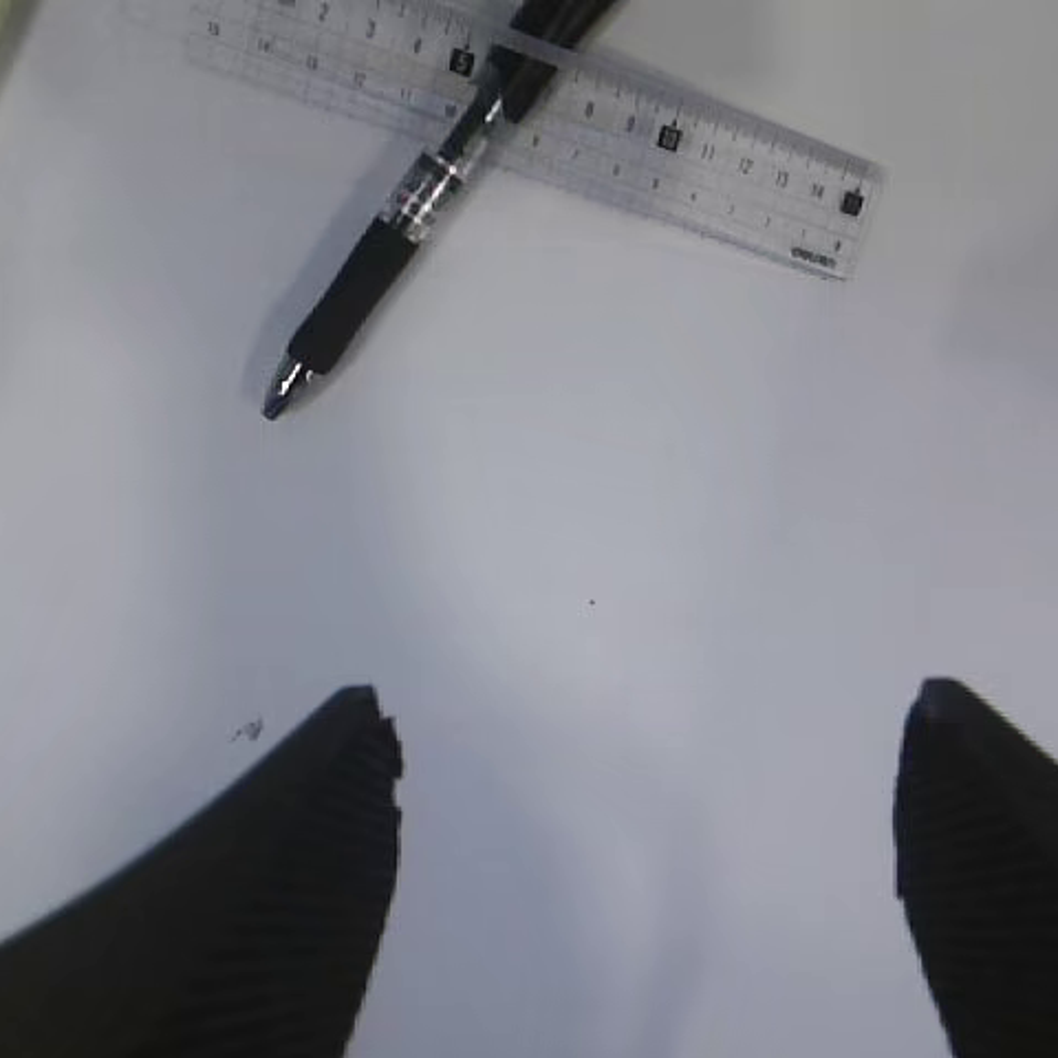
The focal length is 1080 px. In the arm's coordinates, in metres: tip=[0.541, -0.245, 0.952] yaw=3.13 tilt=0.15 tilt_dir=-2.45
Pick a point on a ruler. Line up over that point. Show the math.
Ruler: pixel (602, 133)
Spot straight below the gripper: (553, 385)
Offset right in the picture ≈ 0.013 m
Offset up in the picture ≈ 0.060 m
Picture right, in the arm's axes = (cos(yaw), sin(yaw)) = (cos(3.13), sin(3.13)) = (-1.000, 0.012)
Picture up, in the arm's axes = (-sin(yaw), cos(yaw)) = (-0.012, -1.000)
Move = offset right × picture right + offset up × picture up = 0.013 × (-1.000, 0.012) + 0.060 × (-0.012, -1.000) = (-0.014, -0.060) m
Goal = tip + move = (0.541, -0.245) + (-0.014, -0.060) = (0.527, -0.305) m
Length of the move = √((-0.014)² + (-0.060)²) = 0.062 m
Lined up already (within 0.02 m)? 0.062 ≥ 0.02, so no
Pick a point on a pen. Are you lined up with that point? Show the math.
Pen: pixel (395, 223)
Spot straight below the gripper: (553, 385)
Offset right in the picture ≈ -0.035 m
Offset up in the picture ≈ 0.040 m
Picture right, in the arm's axes = (cos(yaw), sin(yaw)) = (cos(3.13), sin(3.13)) = (-1.000, 0.012)
Picture up, in the arm's axes = (-sin(yaw), cos(yaw)) = (-0.012, -1.000)
Move = offset right × picture right + offset up × picture up = -0.035 × (-1.000, 0.012) + 0.040 × (-0.012, -1.000) = (0.035, -0.040) m
Goal = tip + move = (0.541, -0.245) + (0.035, -0.040) = (0.576, -0.285) m
Length of the move = √(0.035² + (-0.040)²) = 0.053 m
Lined up (within 0.02 m)? 0.053 ≥ 0.02, so no
